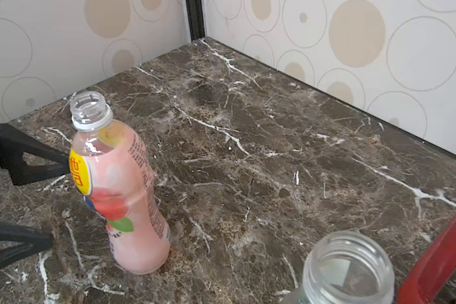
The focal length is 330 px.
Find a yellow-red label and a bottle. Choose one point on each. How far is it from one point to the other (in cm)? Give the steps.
Yellow-red label: at (78, 167), depth ≈ 27.7 cm
Bottle: at (111, 171), depth ≈ 27.8 cm
Difference in the image plane ≈ 2.8 cm
Depth difference = 27.8 − 27.7 = 0.1 cm
Straight-line distance = √(difference in the image plane² + depth difference²) = √(2.8² + 0.1²) = 2.8 cm
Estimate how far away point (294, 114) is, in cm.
58.0
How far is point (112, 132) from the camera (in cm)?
28.0
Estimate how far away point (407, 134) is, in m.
0.557
